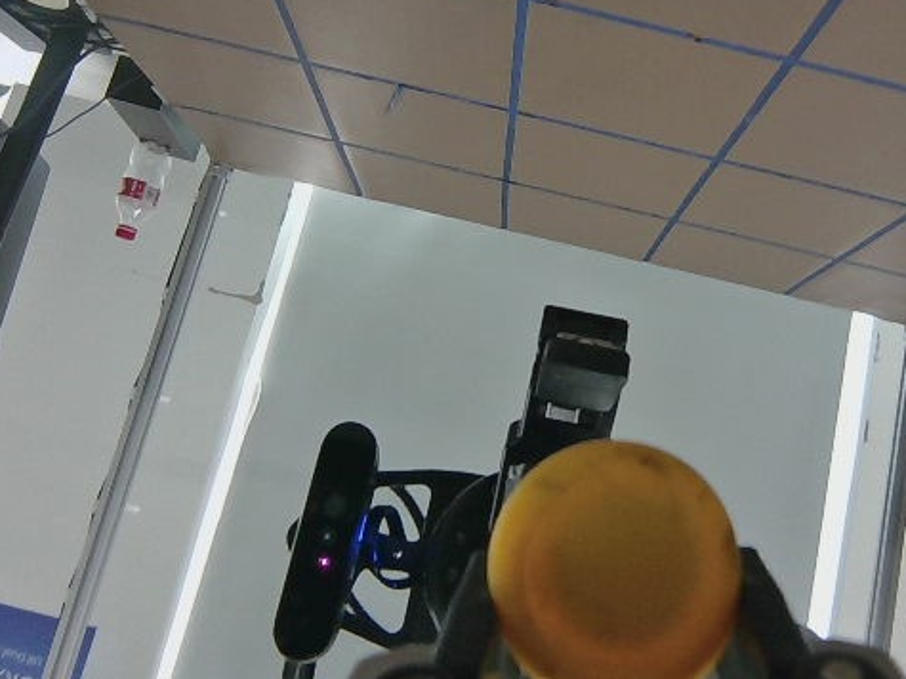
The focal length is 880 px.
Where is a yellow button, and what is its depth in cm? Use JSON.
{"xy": [611, 557], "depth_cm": 13.4}
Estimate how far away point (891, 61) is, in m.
0.733
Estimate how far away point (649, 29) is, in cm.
76.7
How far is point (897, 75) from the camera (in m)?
0.751
